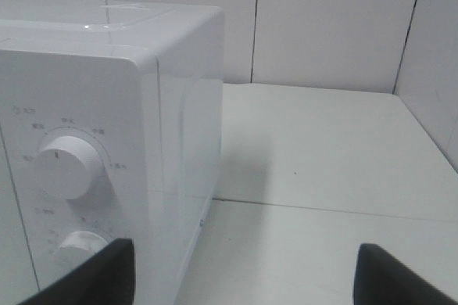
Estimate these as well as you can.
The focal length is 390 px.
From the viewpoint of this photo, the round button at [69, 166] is 236 millimeters away.
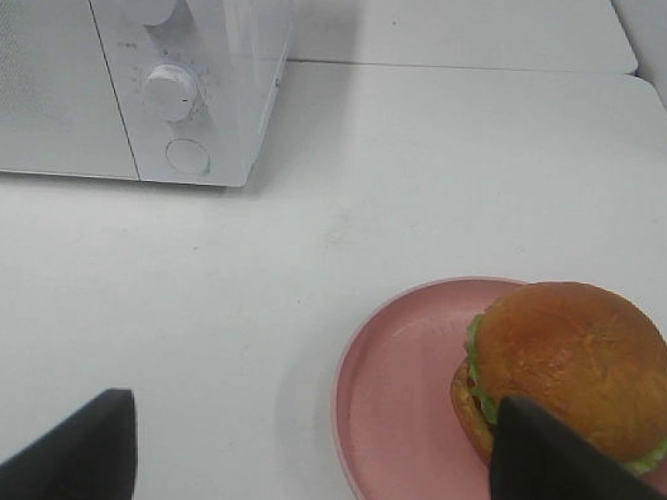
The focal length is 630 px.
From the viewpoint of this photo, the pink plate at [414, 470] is 368 millimeters away.
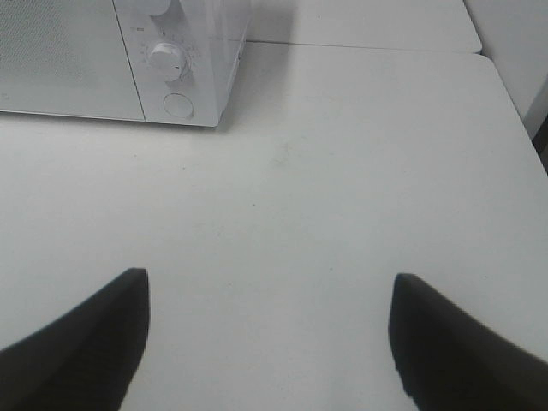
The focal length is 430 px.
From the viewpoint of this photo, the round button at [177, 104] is 511 millimeters away.
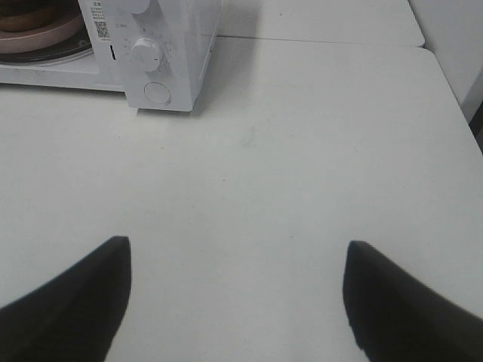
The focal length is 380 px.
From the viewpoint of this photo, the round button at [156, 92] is 511 millimeters away.
